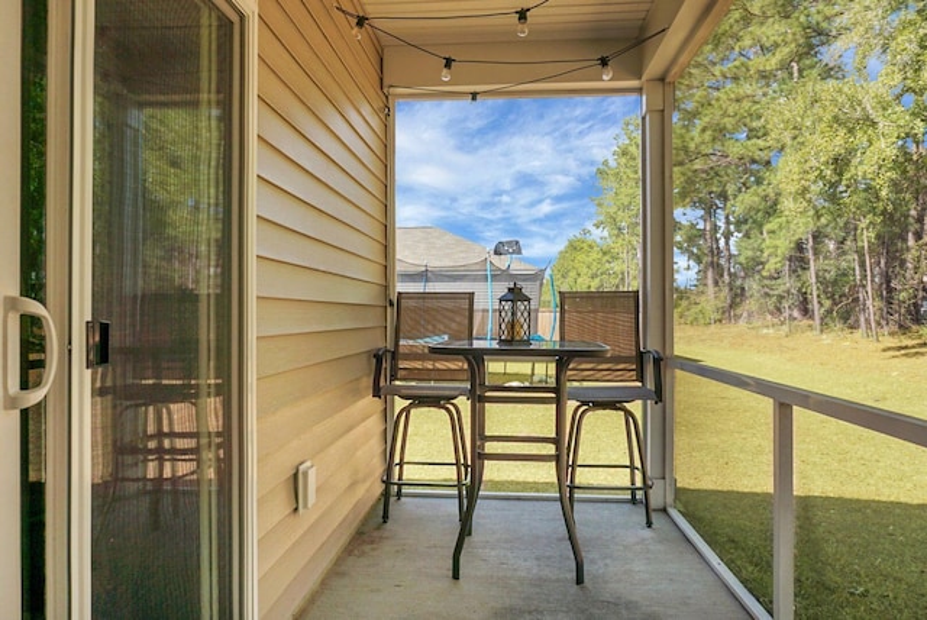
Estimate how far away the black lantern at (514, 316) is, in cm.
267.6
